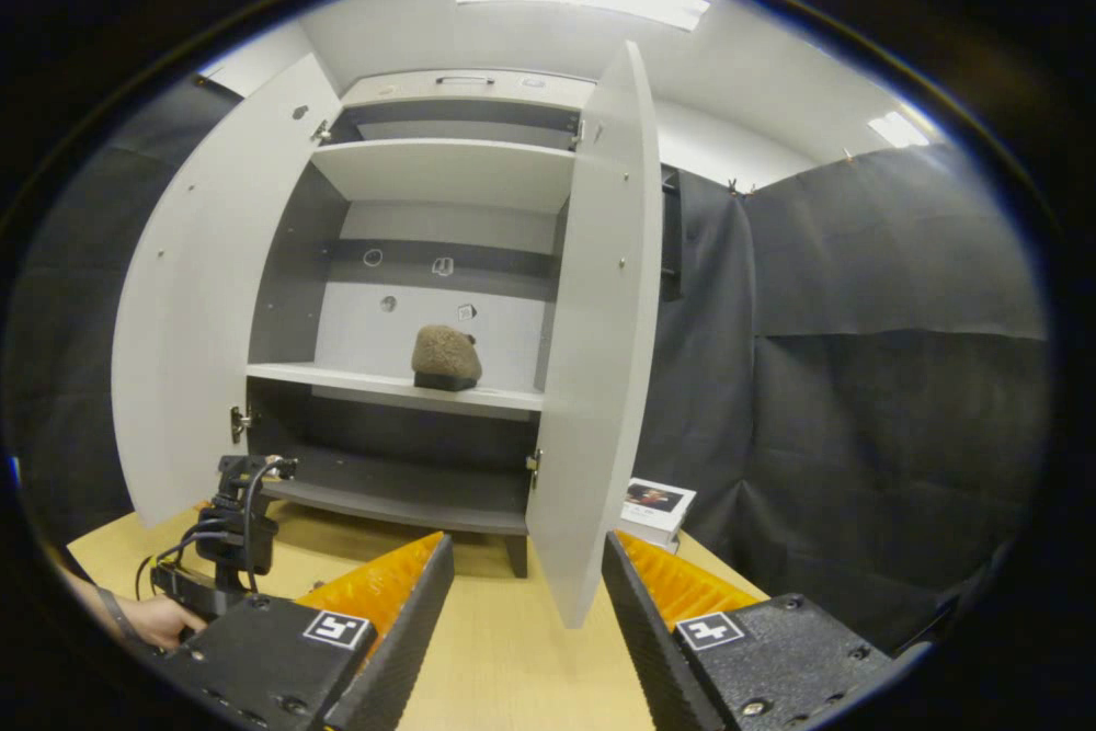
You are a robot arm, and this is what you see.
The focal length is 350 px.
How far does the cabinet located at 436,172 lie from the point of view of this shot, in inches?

About 19.9 inches.

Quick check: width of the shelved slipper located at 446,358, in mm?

Probably around 83 millimetres.

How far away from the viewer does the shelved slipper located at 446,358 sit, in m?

0.400 metres or so.

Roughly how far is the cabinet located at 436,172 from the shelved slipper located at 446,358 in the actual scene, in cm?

It comes to 44.4 centimetres.

